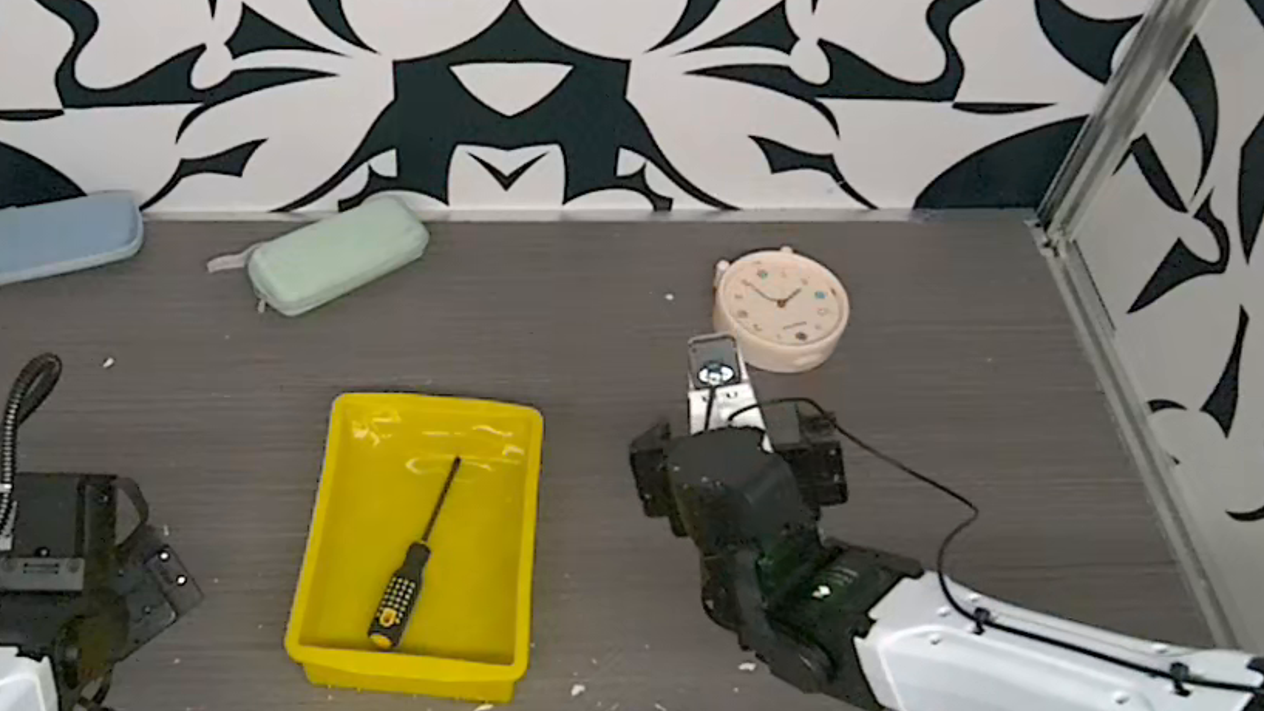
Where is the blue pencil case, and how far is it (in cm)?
(6, 246), 118.8 cm
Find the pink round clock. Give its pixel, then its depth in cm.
(778, 309), 112.4 cm
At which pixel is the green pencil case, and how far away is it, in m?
(305, 269), 1.167 m
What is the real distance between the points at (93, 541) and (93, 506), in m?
0.02
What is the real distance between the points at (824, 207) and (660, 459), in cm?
59.3
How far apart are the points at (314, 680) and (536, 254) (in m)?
0.51
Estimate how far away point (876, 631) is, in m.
0.60
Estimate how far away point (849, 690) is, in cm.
63.4
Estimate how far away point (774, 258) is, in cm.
116.1
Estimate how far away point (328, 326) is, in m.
1.16
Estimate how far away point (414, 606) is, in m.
0.94
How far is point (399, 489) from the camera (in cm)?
102.4
